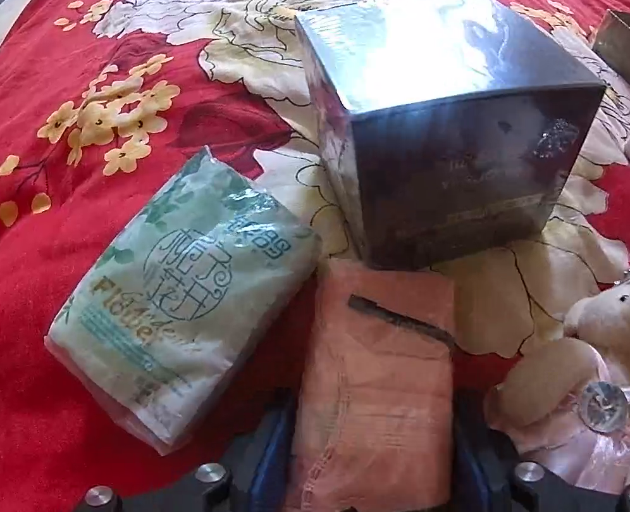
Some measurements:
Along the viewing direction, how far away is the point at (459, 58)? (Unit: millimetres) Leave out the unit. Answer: 86
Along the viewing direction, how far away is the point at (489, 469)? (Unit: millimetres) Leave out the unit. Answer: 69
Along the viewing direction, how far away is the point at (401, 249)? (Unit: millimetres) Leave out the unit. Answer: 119
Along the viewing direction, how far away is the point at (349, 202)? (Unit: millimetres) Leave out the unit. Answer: 115
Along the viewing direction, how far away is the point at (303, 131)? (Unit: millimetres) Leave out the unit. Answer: 171
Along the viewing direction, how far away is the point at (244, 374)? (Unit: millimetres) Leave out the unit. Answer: 113
